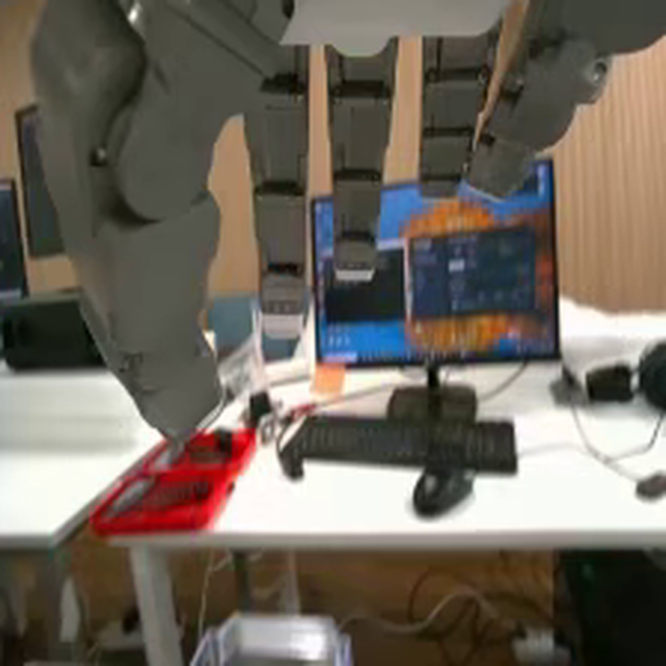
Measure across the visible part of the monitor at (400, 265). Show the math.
Physical size ~ 52.7 cm
Edge pixels: (316, 269), (554, 260)
Size in pixels = sqrt((554 - 316)**2 + (269 - 260)**2) = 238 px
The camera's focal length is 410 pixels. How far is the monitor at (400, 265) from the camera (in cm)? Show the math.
Depth = focal length * physical size / size in pixels = 410 * 52.7 / 238 = 90.8 cm
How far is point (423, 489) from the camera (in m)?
0.613
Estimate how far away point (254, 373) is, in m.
1.083
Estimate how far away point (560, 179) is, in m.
2.172
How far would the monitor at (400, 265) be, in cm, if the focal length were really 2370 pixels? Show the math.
Depth = focal length * physical size / size in pixels = 2370 * 52.7 / 238 = 524.8 cm
